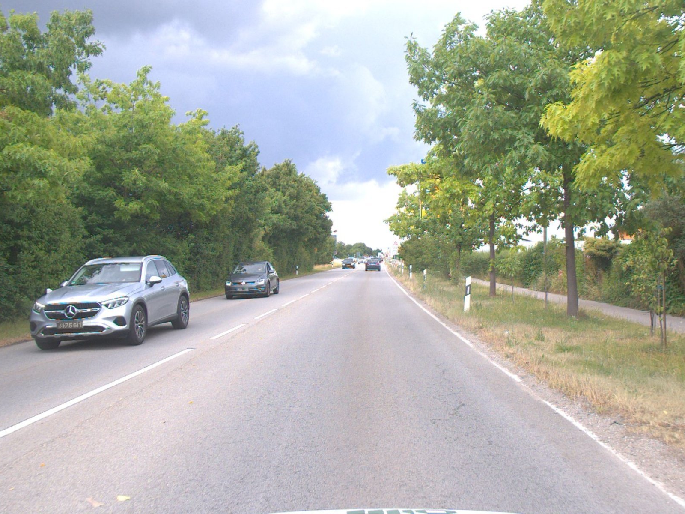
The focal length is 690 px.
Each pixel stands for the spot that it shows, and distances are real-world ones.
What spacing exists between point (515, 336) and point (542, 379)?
320cm

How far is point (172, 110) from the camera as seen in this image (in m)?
29.0

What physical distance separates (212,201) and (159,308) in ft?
51.9

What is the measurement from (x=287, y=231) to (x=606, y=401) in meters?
52.3

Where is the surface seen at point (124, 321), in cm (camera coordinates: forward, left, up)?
(1291, 403, -113)

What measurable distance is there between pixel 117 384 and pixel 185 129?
19.2 metres

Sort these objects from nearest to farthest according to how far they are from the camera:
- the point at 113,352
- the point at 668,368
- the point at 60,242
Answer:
the point at 668,368 → the point at 113,352 → the point at 60,242

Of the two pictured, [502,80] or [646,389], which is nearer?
[646,389]

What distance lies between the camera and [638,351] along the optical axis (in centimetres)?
1001

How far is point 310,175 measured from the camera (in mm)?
69935

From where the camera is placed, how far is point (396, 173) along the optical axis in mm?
24700

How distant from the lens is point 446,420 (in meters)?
6.45

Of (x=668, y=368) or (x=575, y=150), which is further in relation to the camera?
(x=575, y=150)

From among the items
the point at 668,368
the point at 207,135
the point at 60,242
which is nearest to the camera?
the point at 668,368

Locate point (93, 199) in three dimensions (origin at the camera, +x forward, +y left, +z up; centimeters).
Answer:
(2704, 960, 211)

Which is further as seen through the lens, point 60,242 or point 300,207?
point 300,207

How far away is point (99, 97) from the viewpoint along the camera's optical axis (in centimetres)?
2752

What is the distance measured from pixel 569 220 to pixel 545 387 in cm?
670

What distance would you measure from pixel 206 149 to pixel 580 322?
67.0ft

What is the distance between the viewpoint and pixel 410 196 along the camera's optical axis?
188ft

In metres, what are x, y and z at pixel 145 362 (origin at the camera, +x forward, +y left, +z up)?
(10.13, 2.86, -1.46)

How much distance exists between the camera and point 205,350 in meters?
11.2

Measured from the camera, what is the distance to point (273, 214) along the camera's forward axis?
171ft
